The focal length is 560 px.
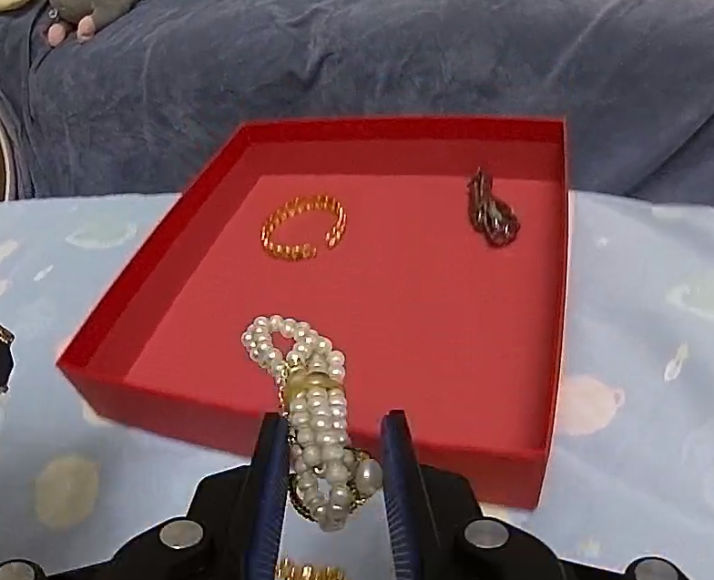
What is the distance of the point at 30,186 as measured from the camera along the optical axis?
1145 mm

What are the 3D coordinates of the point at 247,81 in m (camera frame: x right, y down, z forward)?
(-0.178, -0.342, 0.864)

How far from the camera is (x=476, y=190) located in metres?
0.363

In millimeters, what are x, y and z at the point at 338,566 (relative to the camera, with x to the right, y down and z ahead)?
(-7, 117, 216)

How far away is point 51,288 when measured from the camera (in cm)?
39.9

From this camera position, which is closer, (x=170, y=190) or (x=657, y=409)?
(x=657, y=409)

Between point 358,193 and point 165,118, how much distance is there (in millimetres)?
696

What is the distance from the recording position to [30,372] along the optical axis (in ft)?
1.098

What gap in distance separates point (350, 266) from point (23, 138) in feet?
3.617

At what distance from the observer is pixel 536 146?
35.6cm

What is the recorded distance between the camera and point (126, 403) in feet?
0.864

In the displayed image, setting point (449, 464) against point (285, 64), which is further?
point (285, 64)

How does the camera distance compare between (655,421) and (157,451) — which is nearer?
(655,421)

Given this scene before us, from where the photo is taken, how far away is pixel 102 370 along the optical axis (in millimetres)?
296

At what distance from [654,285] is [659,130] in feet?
1.677

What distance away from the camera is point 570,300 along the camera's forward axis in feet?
0.955

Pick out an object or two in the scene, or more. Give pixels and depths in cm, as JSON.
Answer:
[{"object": "pearls", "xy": [319, 409], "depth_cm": 12.6}]

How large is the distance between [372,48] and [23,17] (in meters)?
0.847
